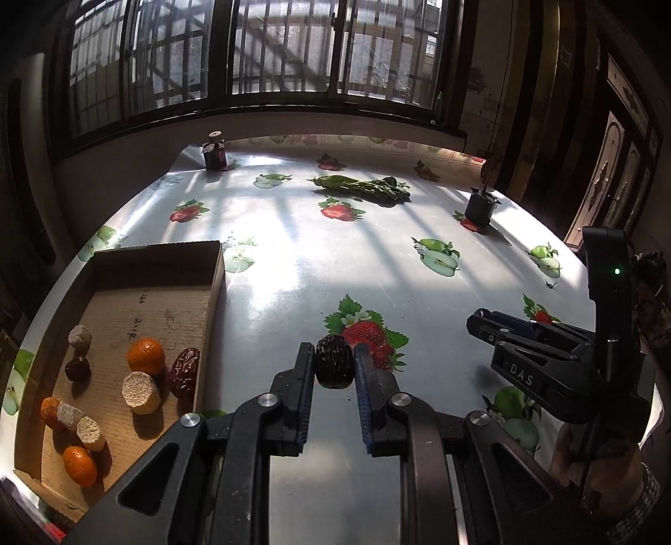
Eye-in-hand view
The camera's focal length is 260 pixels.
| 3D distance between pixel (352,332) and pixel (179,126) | 1368 mm |
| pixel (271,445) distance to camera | 66 mm |
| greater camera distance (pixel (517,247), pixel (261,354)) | pixel (517,247) |
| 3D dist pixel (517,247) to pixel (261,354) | 482 mm |
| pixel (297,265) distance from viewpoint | 300 mm |
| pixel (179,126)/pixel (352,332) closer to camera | pixel (352,332) |
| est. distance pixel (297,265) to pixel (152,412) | 221 mm |
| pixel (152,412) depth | 144 mm |
